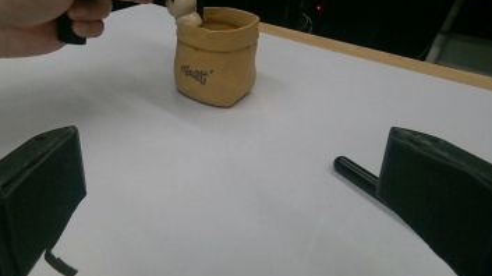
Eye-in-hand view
Would a 6.7 inches slot accommodate the pot widthwise? Reply YES or NO.
YES
What's the distance to the pot from the camera position? Round it.
11 inches
